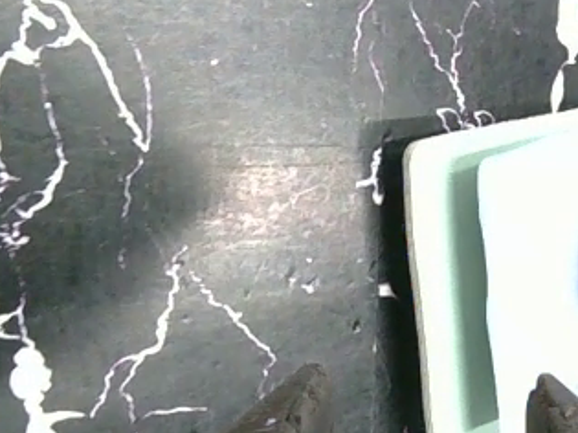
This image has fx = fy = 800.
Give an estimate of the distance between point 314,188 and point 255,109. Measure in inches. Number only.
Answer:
1.0
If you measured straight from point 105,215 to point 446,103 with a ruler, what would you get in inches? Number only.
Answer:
3.9
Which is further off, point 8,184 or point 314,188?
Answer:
point 314,188
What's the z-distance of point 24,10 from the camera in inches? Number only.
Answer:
7.2
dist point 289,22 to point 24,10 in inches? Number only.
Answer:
2.3
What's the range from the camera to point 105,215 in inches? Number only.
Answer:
7.8
